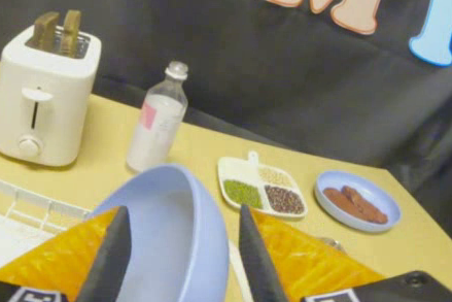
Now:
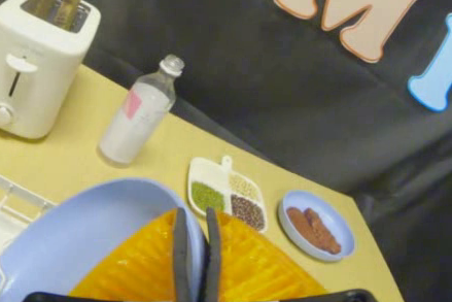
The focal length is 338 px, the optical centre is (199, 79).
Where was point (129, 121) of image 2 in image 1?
[149, 131]
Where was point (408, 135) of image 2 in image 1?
[424, 95]
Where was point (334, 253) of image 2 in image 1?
[382, 223]
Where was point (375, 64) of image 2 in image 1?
[372, 34]
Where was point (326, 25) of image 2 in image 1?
[316, 8]
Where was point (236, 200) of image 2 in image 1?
[270, 190]
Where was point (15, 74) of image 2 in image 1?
[34, 105]
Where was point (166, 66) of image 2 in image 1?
[171, 72]
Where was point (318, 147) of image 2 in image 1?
[341, 128]
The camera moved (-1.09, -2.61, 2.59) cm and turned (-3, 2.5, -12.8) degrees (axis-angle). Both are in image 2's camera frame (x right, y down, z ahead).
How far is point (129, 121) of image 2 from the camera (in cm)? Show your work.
In image 1: (149, 131)
Lens distortion: too large to triangulate
Estimated depth: about 44.9 cm
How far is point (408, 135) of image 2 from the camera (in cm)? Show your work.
In image 1: (424, 95)
Lens distortion: too large to triangulate
Estimated depth: about 83.0 cm
